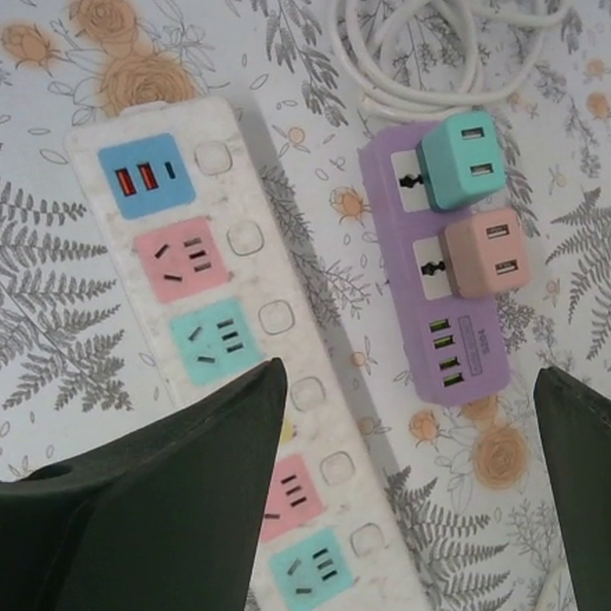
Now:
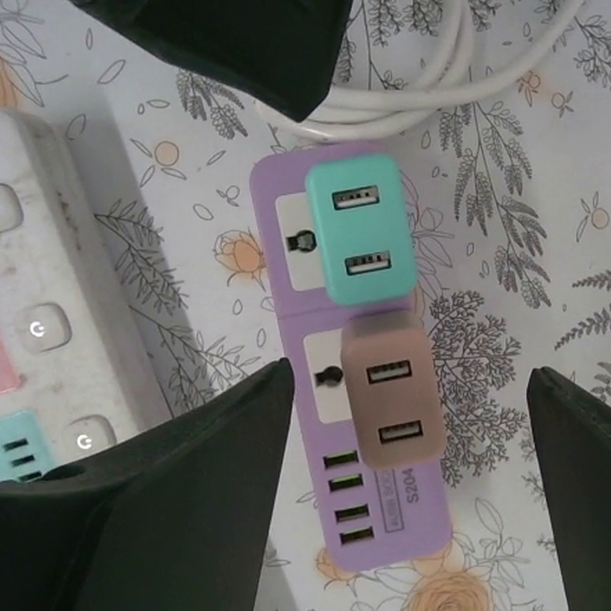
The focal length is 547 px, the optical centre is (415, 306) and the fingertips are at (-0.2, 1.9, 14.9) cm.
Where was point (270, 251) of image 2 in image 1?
[387, 190]
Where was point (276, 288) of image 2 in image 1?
[391, 214]
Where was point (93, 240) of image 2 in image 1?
[261, 187]
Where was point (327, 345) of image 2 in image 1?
[429, 246]
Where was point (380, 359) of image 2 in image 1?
[493, 223]
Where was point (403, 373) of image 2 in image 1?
[504, 233]
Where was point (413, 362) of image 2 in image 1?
[510, 226]
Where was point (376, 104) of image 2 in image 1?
[442, 100]
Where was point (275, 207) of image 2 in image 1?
[390, 159]
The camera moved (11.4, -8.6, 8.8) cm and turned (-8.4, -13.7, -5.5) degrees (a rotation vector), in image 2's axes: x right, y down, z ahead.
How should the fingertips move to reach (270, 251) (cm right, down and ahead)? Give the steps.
Same point in image 1: (387, 190)
Lens distortion: small
Without the rotation = (387, 190) rotated by (8.4, 13.7, 5.5) degrees = (537, 104)
Parallax in x = 537 - 270 = 267 px
Pixels from centre = 537 - 415 = 122 px
Depth = (focal length * move right - pixels from centre * move ahead) / parallax = (547 * 11.4 - 122 * 8.8) / 267 = (6235.8 - 1073.6) / 267 = 5162.2 / 267 = 19.3 cm
Right of the camera = (x - centre x) * depth / focal length = (270 - 415) * 19.3 / 547 = -5.1 cm
Down from the camera = (y - centre y) * depth / focal length = (251 - 306) * 19.3 / 547 = -1.9 cm
Offset = (right, down, depth) - fingertips = (-5.1, -1.9, 19.3) - (-0.2, 1.9, 14.9) = (-4.9, -3.8, 4.4) cm
Between the fingers? no
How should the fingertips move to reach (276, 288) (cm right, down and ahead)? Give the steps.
Same point in image 1: (391, 214)
Lens distortion: small
Without the rotation = (391, 214) rotated by (8.4, 13.7, 5.5) degrees = (538, 130)
Parallax in x = 538 - 276 = 262 px
Pixels from centre = 538 - 415 = 123 px
Depth = (focal length * move right - pixels from centre * move ahead) / parallax = (547 * 11.4 - 123 * 8.8) / 262 = (6235.8 - 1082.4) / 262 = 5153.4 / 262 = 19.7 cm
Right of the camera = (x - centre x) * depth / focal length = (276 - 415) * 19.7 / 547 = -5.0 cm
Down from the camera = (y - centre y) * depth / focal length = (288 - 306) * 19.7 / 547 = -0.6 cm
Offset = (right, down, depth) - fingertips = (-5.0, -0.6, 19.7) - (-0.2, 1.9, 14.9) = (-4.8, -2.5, 4.8) cm
Between the fingers? no
